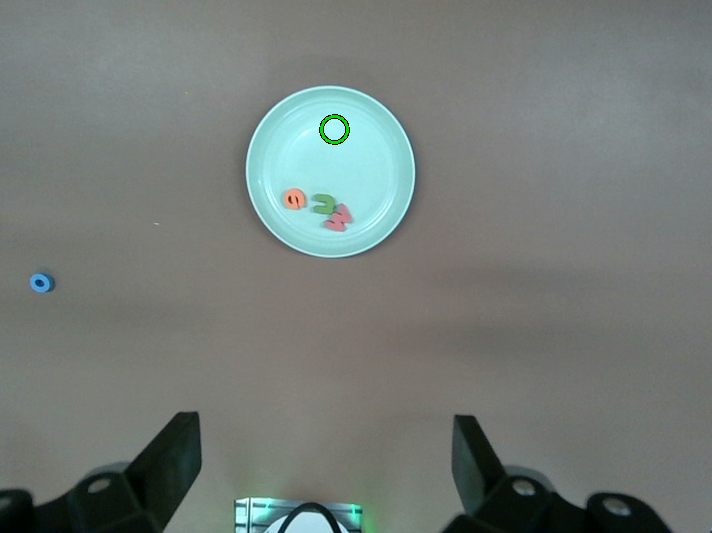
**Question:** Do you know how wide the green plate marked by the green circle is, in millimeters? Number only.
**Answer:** 200

